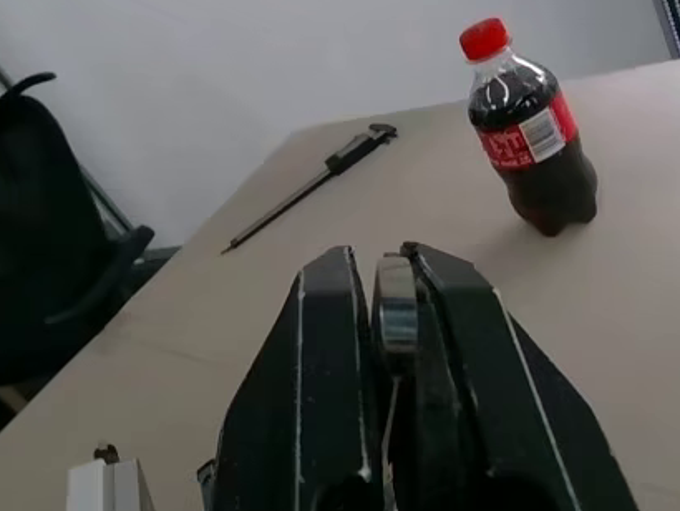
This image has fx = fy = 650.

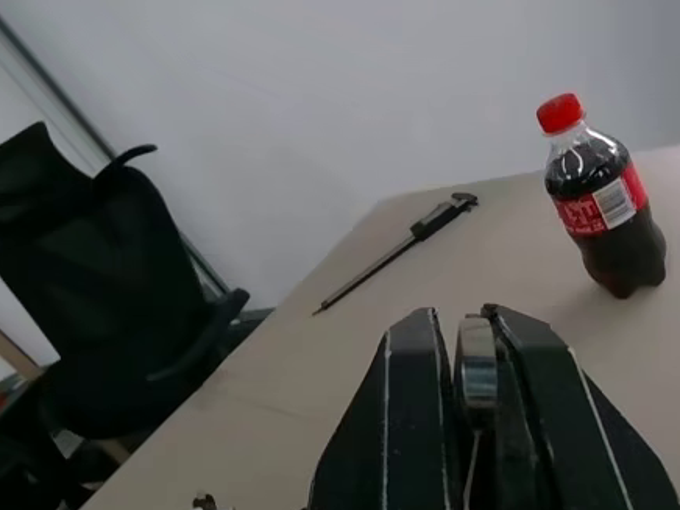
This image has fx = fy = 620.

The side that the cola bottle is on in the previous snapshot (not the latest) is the right.
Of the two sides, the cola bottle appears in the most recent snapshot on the right.
